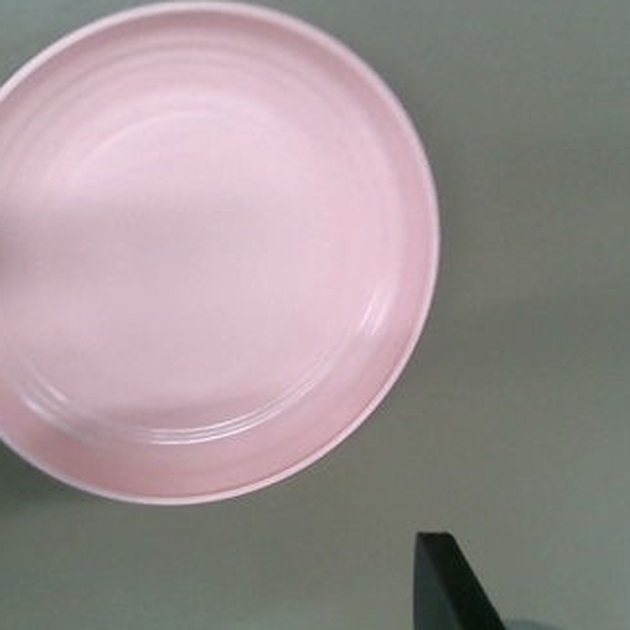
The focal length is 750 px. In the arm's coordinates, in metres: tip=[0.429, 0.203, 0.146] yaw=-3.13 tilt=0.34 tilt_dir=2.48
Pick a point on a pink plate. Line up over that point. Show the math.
Pink plate: pixel (187, 227)
Going straight down, the gripper lands at: (116, 317)
Gap right in the picture ≈ 0.030 m
Gap up in the picture ≈ 0.034 m
Picture right, in the arm's axes = (cos(yaw), sin(yaw)) = (cos(-3.13), sin(-3.13)) = (-1.000, -0.012)
Picture up, in the arm's axes = (-sin(yaw), cos(yaw)) = (0.012, -1.000)
Move = gap right · picture right + gap up · picture up = 0.030 · (-1.000, -0.012) + 0.034 · (0.012, -1.000) = (-0.030, -0.034) m
New position = tip + move = (0.429, 0.203) + (-0.030, -0.034) = (0.399, 0.169) m
Distance to move = √((-0.030)² + (-0.034)²) = 0.045 m
Lined up before the move (within 0.02 m)? 0.045 ≥ 0.02, so no
